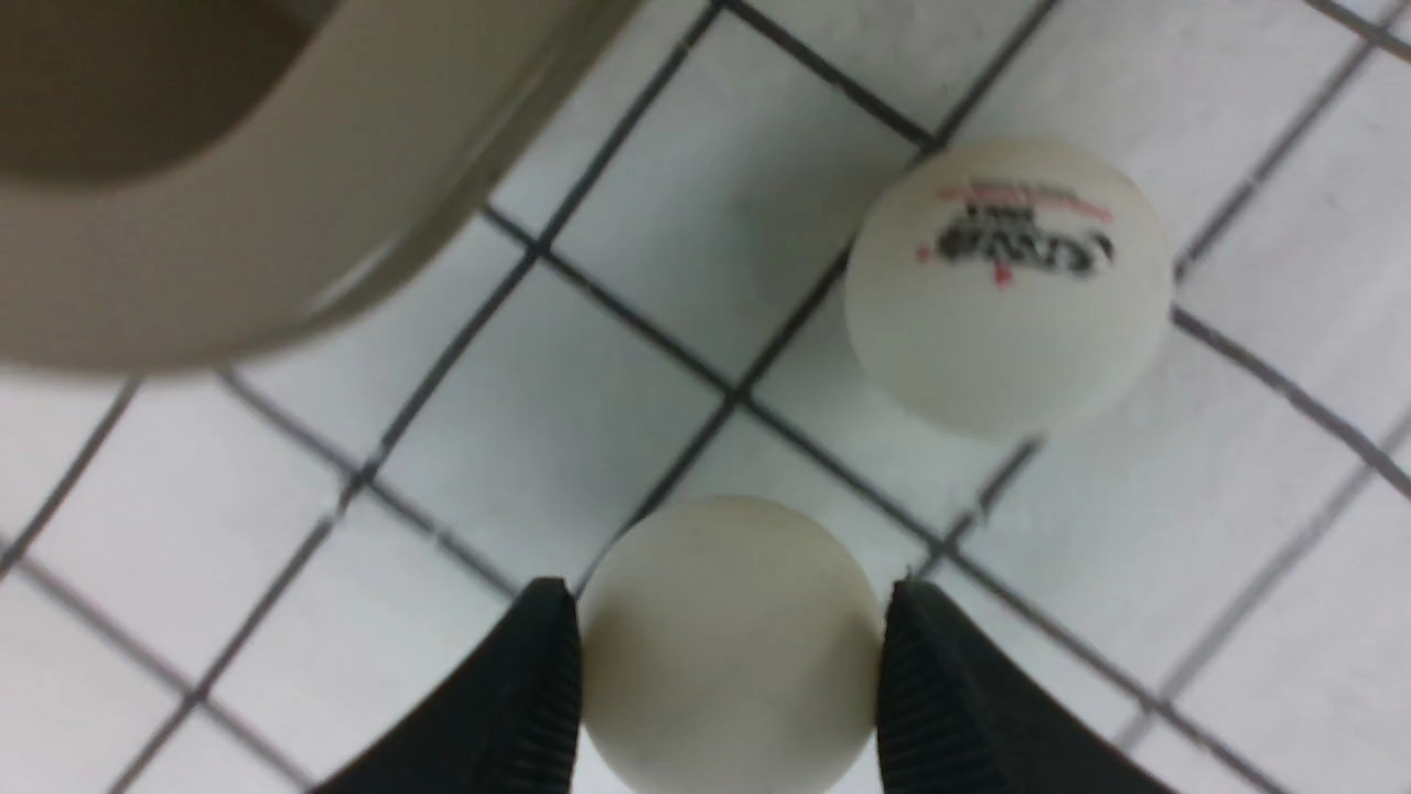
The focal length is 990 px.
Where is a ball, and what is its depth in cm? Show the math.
Location: (1006, 288)
Edge pixels: (847, 319), (1170, 258)
Span in pixels = √((1170 - 847)² + (319 - 258)²) = 329 px
Actual span ≈ 3.9 cm
Depth = focal length × actual span / span in pixels = 990 × 3.9 / 329 = 11.7 cm
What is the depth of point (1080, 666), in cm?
14.9
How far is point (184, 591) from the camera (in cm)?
16.6
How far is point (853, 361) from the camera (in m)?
0.152
